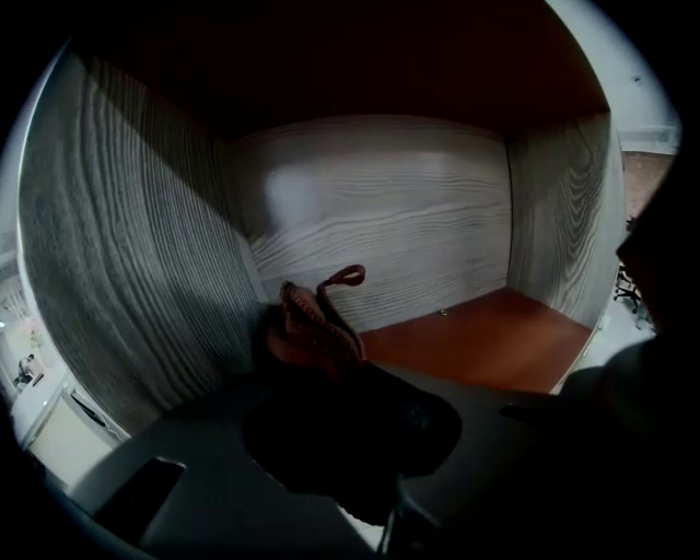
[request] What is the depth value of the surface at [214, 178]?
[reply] Looks like 8.7 centimeters.
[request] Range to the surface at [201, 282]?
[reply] About 7.0 centimeters from the camera.
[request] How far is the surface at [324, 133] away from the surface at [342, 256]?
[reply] 10.7 centimeters or so.
